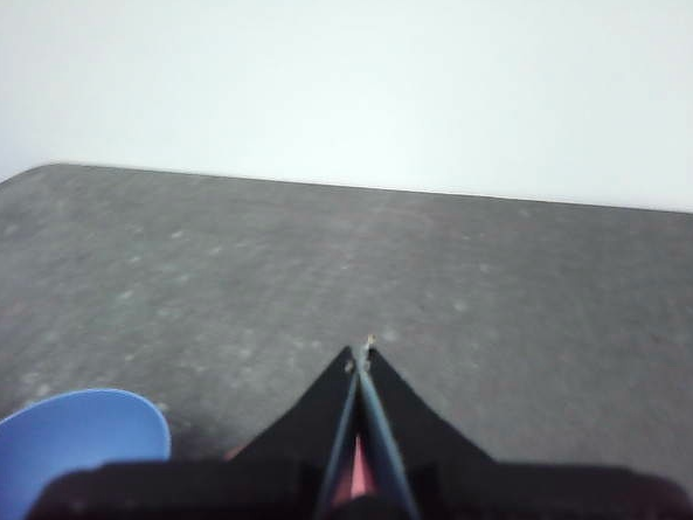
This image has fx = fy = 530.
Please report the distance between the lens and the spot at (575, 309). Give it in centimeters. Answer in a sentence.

Its depth is about 54.9 centimetres.

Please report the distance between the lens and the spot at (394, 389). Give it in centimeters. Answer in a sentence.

Its depth is about 10.5 centimetres.

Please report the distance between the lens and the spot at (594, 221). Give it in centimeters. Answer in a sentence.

Its depth is about 70.0 centimetres.

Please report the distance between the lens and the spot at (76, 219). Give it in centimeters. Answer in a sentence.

Its depth is about 79.7 centimetres.

